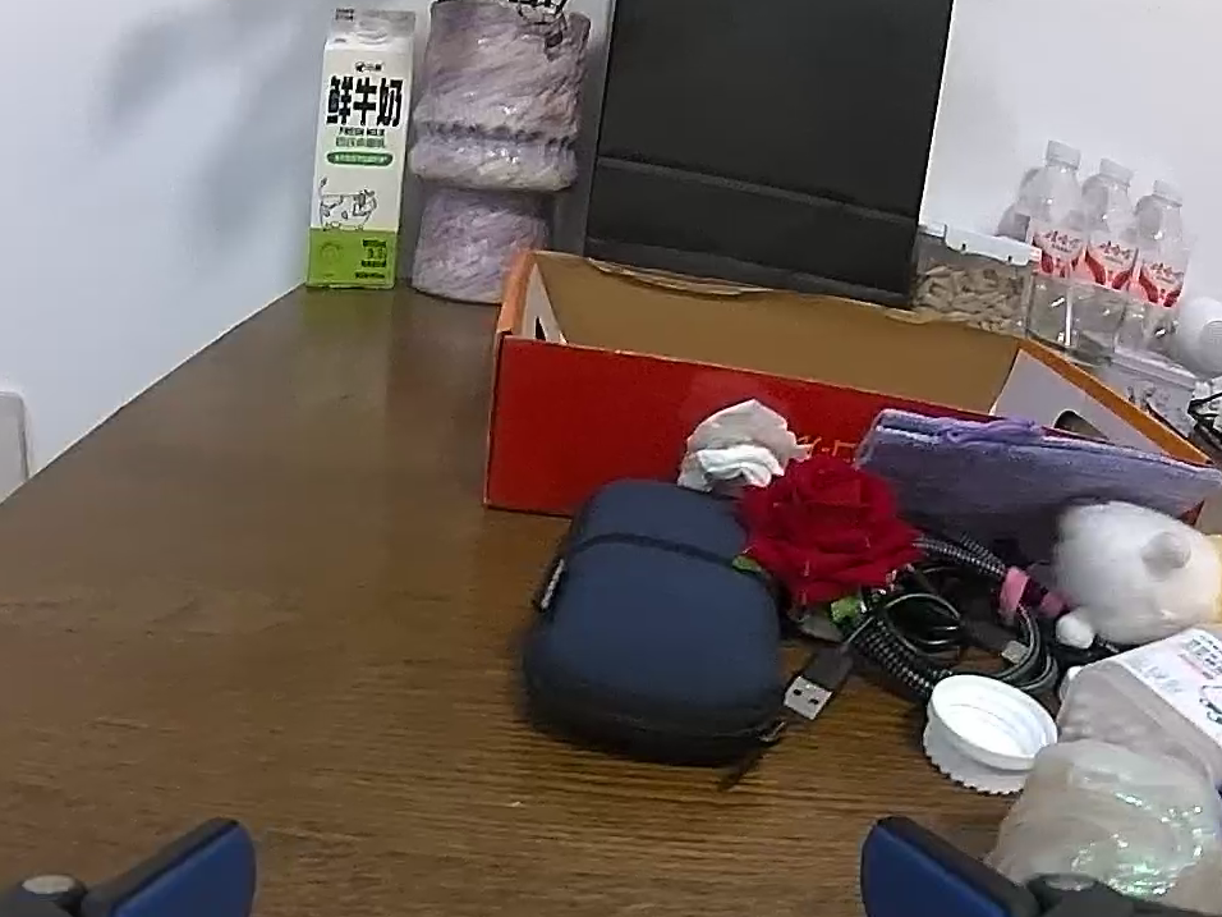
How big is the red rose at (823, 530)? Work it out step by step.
Actual size ≈ 4.6 cm
Opposite edges: (786, 470), (859, 588)
Size in the image = sqrt((859 - 786)^2 + (588 - 470)^2) = 139 px
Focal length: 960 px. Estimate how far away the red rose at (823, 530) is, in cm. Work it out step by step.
Distance from the camera = focal length * actual size / size in the image = 960 * 4.6 / 139 = 31.8 cm
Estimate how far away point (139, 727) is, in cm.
24.1
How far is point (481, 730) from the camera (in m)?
0.26
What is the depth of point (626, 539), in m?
0.30
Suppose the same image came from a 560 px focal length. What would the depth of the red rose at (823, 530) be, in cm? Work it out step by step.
Distance from the camera = focal length * actual size / size in the image = 560 * 4.6 / 139 = 18.5 cm
